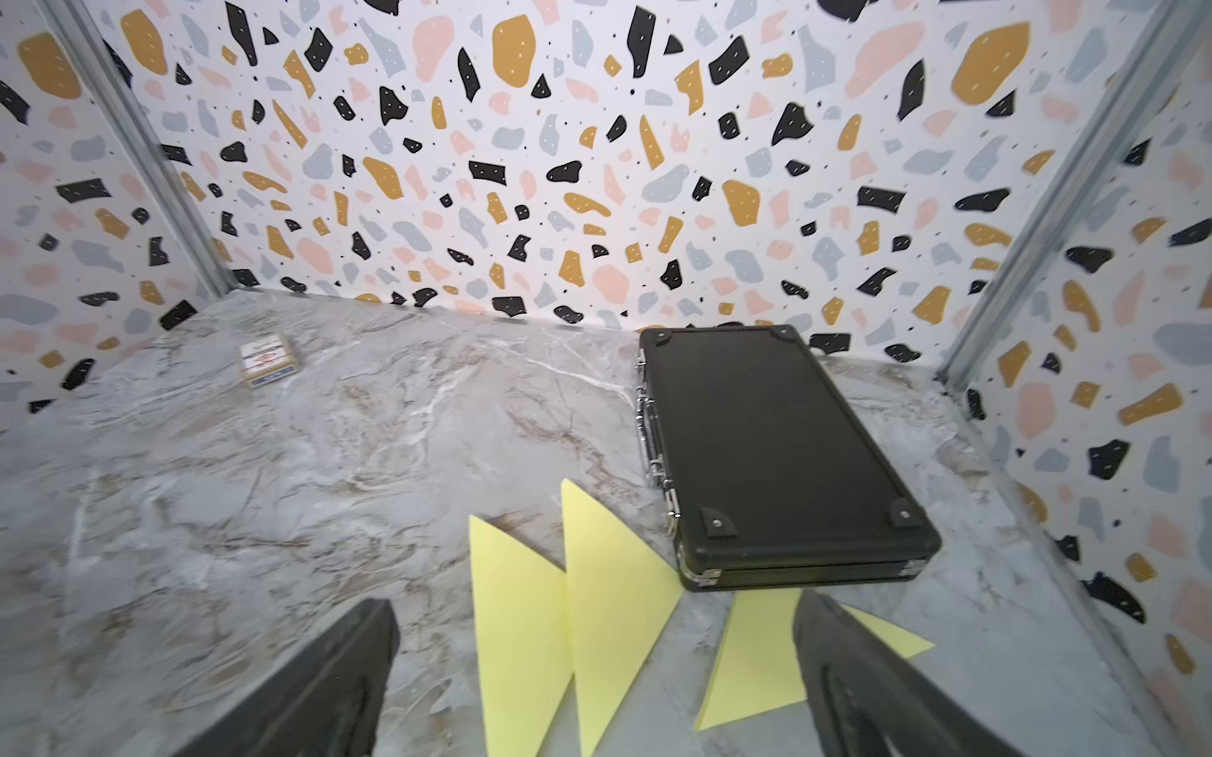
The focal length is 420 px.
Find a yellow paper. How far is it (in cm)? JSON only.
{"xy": [625, 590], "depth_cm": 36.1}
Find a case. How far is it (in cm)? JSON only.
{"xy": [789, 503], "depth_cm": 36.0}
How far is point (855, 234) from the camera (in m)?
0.542
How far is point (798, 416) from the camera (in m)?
0.438
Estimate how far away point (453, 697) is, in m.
0.309
